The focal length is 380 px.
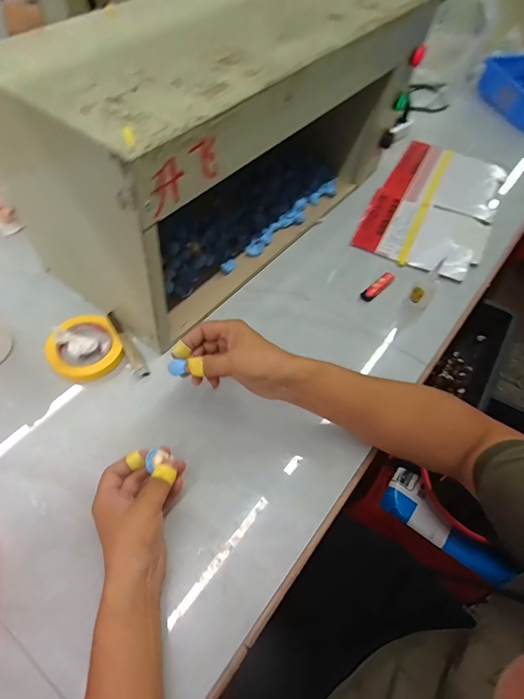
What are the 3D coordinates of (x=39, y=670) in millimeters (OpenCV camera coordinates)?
(-216, 313, 315)

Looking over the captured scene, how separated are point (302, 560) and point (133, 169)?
0.443 meters

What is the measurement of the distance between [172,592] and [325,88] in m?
0.649

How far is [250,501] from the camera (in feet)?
1.454

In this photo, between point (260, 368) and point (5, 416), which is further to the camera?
point (5, 416)

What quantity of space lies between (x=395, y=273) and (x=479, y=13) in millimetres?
788

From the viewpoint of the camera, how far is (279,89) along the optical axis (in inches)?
19.25

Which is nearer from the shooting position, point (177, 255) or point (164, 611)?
point (164, 611)

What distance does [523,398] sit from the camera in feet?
4.782

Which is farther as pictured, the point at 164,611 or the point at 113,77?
the point at 113,77

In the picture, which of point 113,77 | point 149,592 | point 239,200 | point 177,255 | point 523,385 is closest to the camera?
point 149,592

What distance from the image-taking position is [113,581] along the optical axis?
1.019ft

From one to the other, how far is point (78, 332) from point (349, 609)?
536mm

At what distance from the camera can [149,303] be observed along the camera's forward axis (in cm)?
48.1

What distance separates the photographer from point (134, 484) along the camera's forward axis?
1.331 ft

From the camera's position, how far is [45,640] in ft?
1.087

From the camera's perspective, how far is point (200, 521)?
424 millimetres

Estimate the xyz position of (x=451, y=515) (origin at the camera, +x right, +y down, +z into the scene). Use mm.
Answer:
(351, 315, 717)

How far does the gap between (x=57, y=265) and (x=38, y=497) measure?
0.368m

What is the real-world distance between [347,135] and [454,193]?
0.286m

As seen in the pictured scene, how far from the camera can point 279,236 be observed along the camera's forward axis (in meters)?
0.720

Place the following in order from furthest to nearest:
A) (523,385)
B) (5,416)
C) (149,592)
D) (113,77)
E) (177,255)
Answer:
(523,385) > (177,255) > (5,416) > (113,77) > (149,592)

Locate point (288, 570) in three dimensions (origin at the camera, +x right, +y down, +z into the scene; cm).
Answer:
(3.0, 25.5, 41.4)
